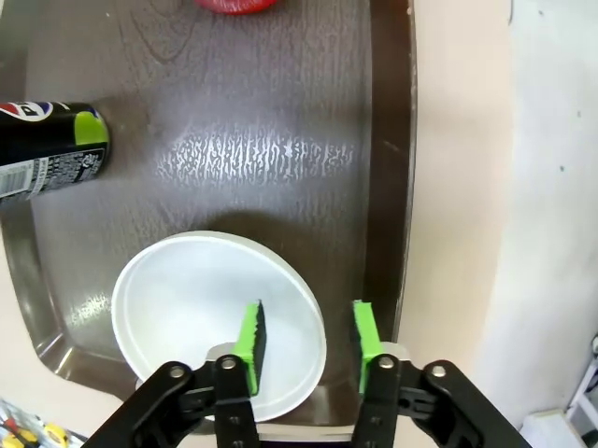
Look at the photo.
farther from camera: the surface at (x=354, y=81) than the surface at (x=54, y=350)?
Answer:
no
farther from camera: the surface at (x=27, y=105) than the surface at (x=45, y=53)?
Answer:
no
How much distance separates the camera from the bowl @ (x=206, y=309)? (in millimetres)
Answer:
approximately 178 mm
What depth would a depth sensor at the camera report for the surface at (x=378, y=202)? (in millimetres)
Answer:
approximately 178 mm
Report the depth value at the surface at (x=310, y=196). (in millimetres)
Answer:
approximately 187 mm
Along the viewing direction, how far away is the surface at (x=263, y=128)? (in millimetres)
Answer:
approximately 179 mm
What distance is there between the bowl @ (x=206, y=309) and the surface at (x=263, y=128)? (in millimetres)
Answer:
approximately 104 mm
